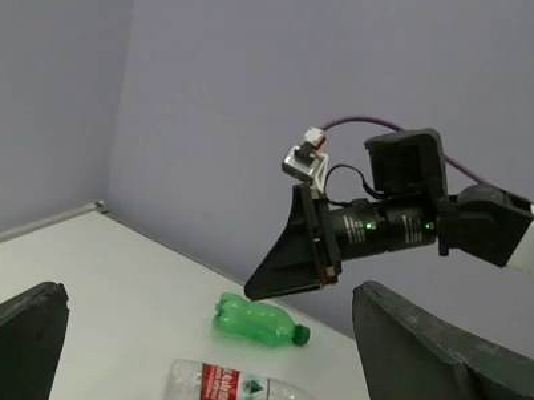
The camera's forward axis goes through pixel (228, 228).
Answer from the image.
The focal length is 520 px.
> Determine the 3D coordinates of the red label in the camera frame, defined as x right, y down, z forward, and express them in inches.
-0.4, 7.8, 25.3
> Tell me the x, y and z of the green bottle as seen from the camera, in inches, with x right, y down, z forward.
2.3, 6.0, 32.5
